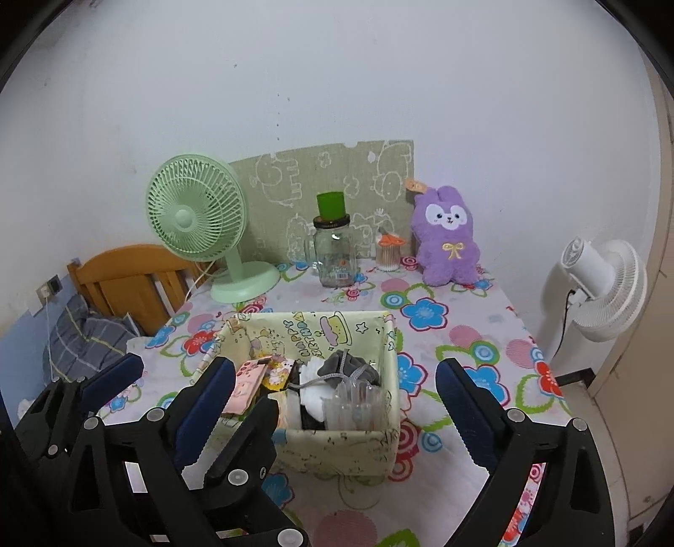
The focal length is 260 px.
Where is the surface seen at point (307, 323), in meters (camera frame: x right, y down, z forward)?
(-0.032, 0.041, 0.299)

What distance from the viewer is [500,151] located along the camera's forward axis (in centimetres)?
46.0

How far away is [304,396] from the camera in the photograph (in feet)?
0.80

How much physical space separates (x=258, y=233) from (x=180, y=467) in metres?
0.64

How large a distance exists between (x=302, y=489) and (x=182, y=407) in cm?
20.6

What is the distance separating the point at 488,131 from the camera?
1.447 ft

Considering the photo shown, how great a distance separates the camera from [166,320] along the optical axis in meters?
0.83

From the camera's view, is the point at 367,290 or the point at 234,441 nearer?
the point at 234,441

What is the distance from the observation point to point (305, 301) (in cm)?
50.5

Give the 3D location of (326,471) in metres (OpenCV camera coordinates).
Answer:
(-0.008, 0.175, 0.203)

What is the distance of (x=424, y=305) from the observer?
0.44m

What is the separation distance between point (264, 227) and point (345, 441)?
577 mm

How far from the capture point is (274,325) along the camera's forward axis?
0.999 feet

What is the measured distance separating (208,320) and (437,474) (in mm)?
477

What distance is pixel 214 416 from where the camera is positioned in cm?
8.7

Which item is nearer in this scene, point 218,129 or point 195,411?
point 195,411

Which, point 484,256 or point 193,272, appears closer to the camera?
point 484,256
